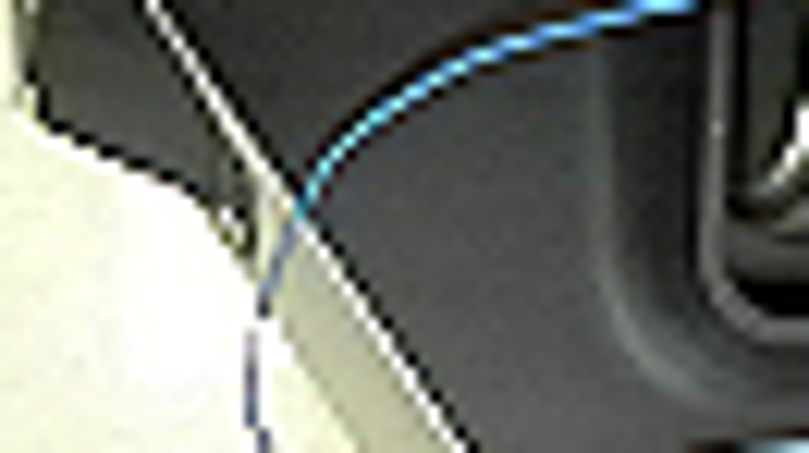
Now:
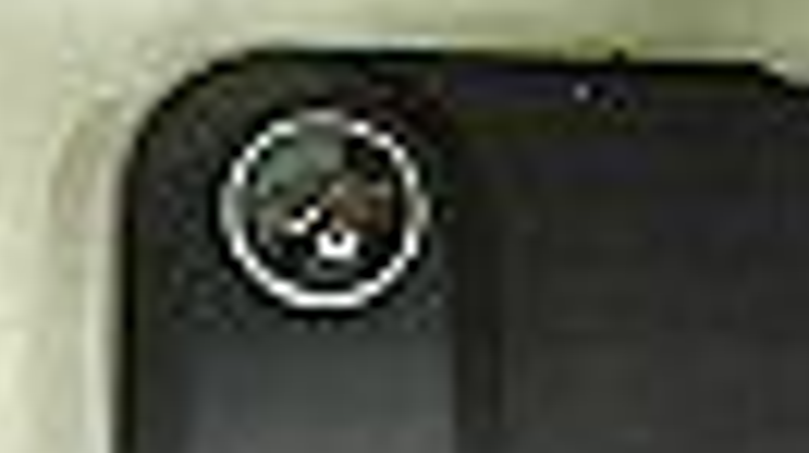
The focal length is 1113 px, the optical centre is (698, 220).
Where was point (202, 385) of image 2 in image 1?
out of view
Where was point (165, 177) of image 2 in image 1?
out of view
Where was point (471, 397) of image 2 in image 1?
out of view
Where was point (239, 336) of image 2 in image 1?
out of view
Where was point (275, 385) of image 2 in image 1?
out of view
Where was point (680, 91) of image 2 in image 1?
out of view
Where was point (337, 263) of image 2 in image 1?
out of view
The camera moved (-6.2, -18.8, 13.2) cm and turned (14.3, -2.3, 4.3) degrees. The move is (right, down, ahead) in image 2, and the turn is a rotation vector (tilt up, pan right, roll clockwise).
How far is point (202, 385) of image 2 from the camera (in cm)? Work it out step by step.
Match in image 1: out of view, so can't triangulate
Depth: about 29.9 cm
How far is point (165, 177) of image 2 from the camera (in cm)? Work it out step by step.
Match in image 1: out of view, so can't triangulate
Depth: about 30.2 cm
